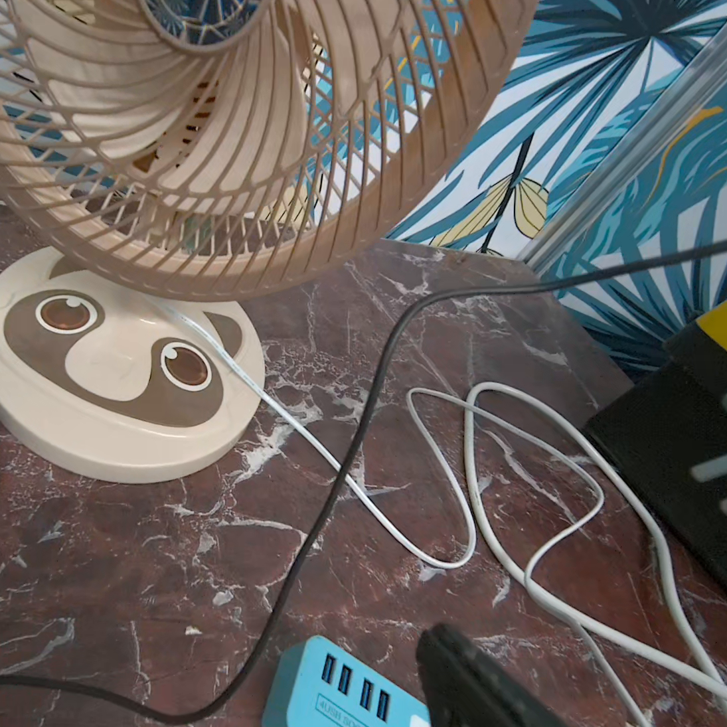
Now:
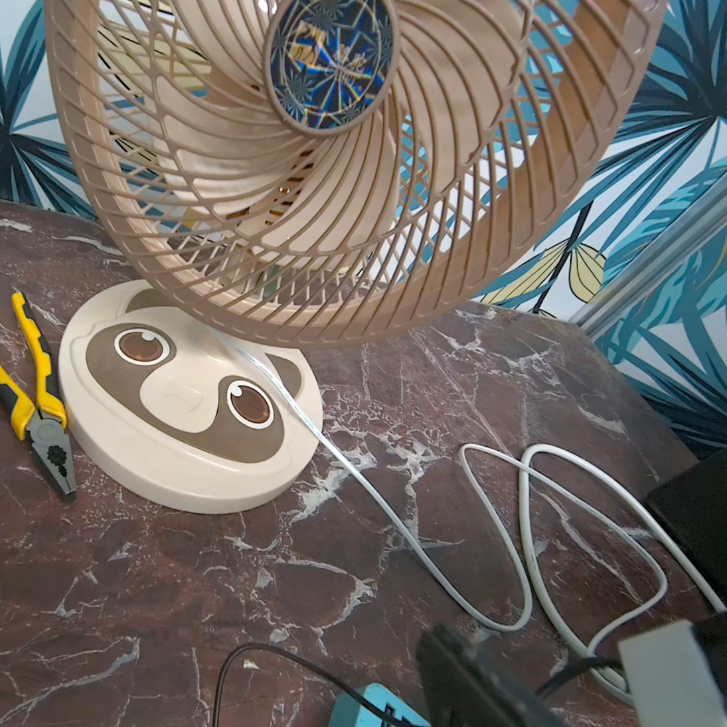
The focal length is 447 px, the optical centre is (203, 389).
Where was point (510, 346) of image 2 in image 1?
[458, 287]
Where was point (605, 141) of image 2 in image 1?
[515, 46]
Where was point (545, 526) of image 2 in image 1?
[489, 462]
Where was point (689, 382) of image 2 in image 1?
[627, 310]
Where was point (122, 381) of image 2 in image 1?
[45, 352]
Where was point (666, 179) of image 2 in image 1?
[604, 106]
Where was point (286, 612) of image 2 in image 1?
[230, 574]
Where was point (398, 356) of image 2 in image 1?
[345, 305]
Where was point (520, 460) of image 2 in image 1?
[465, 400]
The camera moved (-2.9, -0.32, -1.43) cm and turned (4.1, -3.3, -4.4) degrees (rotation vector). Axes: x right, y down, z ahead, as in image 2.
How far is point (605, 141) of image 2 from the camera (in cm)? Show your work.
Same point in image 1: (515, 46)
Lens distortion: small, but non-square pixels can throw off triangulation
Depth ≈ 17.9 cm
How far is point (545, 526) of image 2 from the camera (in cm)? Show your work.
Same point in image 1: (489, 462)
Lens distortion: small, but non-square pixels can throw off triangulation
Depth ≈ 39.7 cm
